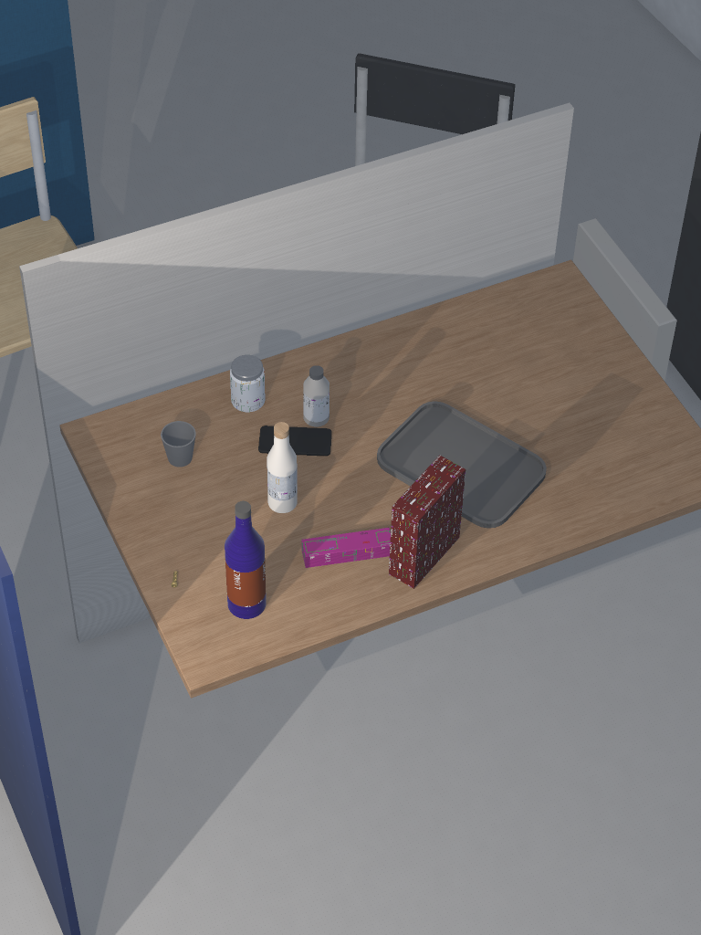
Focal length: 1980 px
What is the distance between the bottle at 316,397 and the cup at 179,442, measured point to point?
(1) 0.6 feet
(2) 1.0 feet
2
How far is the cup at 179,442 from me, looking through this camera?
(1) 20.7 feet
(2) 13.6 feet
2
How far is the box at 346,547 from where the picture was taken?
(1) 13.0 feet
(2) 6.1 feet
1
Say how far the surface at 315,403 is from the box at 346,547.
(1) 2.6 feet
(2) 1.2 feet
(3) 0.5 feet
2
